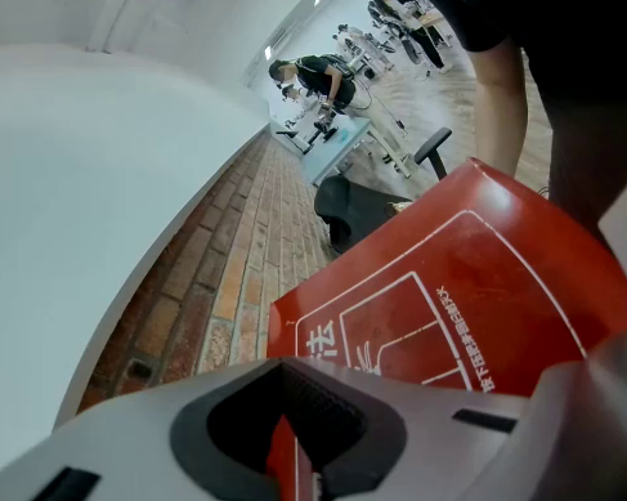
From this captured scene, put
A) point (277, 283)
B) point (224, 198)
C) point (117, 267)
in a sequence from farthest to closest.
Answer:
point (224, 198)
point (277, 283)
point (117, 267)

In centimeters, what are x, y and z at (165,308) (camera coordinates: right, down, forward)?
(-26.5, 10.5, 27.6)

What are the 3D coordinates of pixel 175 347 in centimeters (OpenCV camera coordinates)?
(-22.8, 16.5, 25.0)

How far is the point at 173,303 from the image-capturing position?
0.29 meters

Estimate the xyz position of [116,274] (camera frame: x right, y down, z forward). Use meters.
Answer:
(-0.209, 0.024, 0.141)

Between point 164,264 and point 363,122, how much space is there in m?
2.05

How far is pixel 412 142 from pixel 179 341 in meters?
2.50

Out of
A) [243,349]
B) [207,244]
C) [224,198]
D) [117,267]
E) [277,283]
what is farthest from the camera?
[224,198]

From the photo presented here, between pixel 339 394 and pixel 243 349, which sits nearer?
pixel 339 394

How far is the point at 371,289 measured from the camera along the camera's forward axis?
0.12 metres

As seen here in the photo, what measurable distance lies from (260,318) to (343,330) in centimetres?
36.0

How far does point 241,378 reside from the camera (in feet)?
0.24

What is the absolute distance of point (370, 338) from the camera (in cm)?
10.7

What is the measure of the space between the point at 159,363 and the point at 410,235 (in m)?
0.36

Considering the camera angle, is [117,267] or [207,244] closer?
[117,267]

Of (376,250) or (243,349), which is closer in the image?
(376,250)

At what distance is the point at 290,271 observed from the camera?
64.7cm

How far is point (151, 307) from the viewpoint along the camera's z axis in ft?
0.84

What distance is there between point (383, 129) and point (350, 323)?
220.1 cm

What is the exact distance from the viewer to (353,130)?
1790 mm

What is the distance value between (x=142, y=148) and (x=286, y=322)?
0.47m

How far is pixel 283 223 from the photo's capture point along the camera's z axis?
860 mm

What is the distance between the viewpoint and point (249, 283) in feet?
1.56
